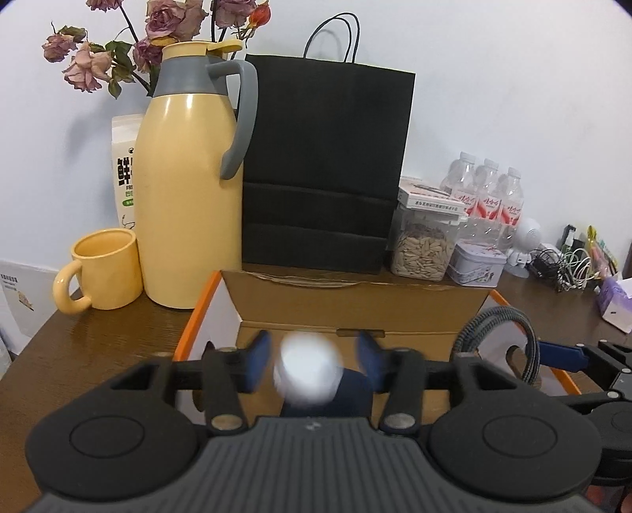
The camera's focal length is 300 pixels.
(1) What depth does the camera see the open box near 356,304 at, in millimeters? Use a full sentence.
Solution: Seen from the camera, the open box near 356,304 lies at a depth of 323 millimeters.
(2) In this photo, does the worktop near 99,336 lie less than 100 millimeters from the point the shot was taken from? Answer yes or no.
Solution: No.
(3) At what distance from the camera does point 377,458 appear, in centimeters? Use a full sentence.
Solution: The distance from the camera to point 377,458 is 4.8 centimeters.
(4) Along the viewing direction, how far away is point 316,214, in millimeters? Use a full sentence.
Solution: The camera is separated from point 316,214 by 449 millimeters.
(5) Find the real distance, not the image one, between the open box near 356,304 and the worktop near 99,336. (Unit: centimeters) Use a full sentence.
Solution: The straight-line distance between the open box near 356,304 and the worktop near 99,336 is 30.3 centimeters.
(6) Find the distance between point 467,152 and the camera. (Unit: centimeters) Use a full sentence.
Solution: The camera sees point 467,152 at a depth of 51.2 centimeters.
